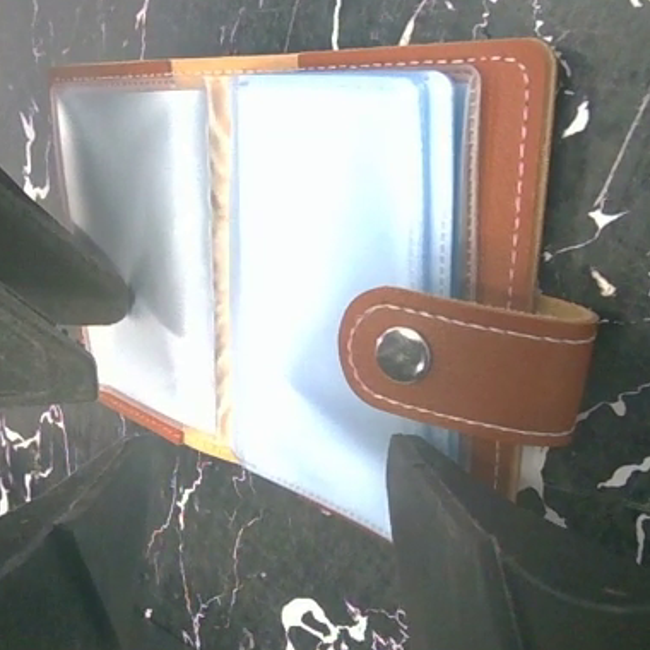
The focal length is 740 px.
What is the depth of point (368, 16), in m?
0.147
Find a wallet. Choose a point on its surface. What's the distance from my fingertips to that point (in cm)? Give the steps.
Where the fingertips would meet: pixel (239, 443), depth ≈ 14.9 cm
Wallet: pixel (300, 189), depth ≈ 15.5 cm
Ahead = object depth - fingertip depth = 15.5 - 14.9 = 0.6 cm
Right of the fingertips ≈ 1.2 cm
Down from the fingertips ≈ -5.2 cm
Total distance = √(ahead² + right² + down²) = √(0.6² + 1.2² + (-5.2)²) = 5.4 cm
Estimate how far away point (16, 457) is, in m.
0.349
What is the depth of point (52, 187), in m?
0.265
